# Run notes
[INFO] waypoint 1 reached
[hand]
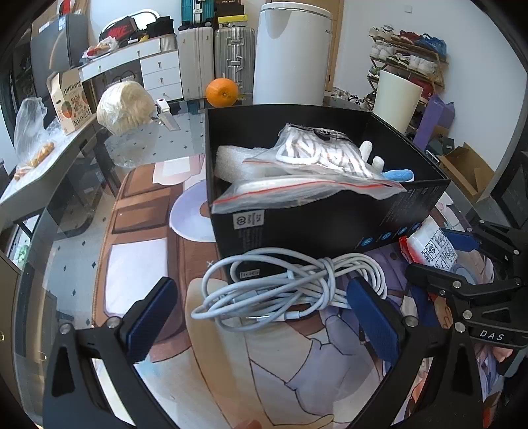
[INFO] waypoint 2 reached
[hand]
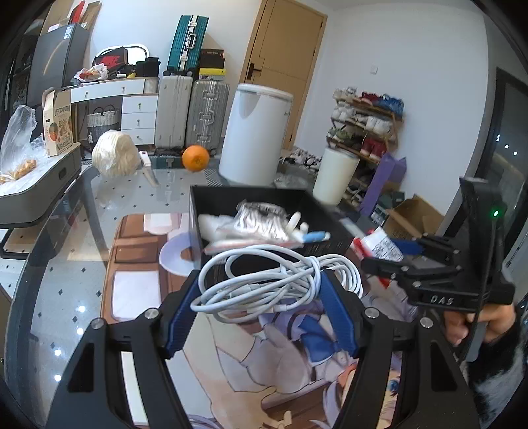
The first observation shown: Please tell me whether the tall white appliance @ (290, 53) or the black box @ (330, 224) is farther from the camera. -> tall white appliance
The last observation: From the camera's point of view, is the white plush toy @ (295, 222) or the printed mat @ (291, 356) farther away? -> white plush toy
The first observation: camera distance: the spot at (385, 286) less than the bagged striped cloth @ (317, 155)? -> no
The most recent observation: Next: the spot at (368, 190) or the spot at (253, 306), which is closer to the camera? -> spot at (253, 306)
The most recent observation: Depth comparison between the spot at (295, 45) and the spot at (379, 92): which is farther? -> spot at (295, 45)
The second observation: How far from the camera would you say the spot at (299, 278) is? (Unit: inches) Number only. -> 4.3
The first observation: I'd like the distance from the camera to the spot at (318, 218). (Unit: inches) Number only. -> 3.7
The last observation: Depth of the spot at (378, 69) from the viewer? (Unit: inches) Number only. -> 52.0
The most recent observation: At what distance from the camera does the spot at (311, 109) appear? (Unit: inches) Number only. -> 89.9
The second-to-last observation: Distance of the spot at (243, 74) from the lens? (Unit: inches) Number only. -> 56.1
